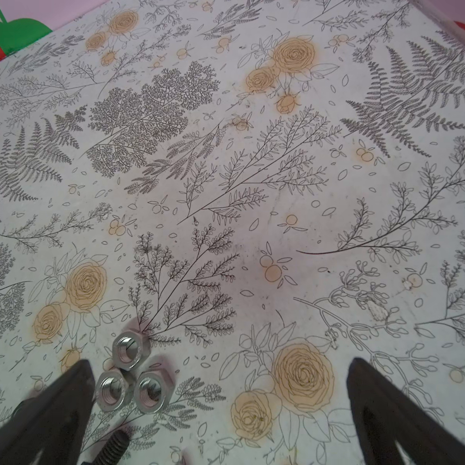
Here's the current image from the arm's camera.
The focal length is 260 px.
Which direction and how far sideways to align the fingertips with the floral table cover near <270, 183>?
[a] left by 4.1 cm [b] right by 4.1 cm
[b] right by 4.1 cm
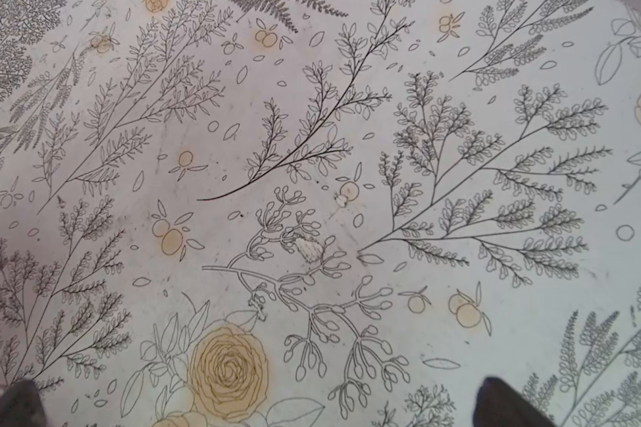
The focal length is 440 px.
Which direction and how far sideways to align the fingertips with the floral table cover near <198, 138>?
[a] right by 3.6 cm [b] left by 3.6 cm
[b] left by 3.6 cm
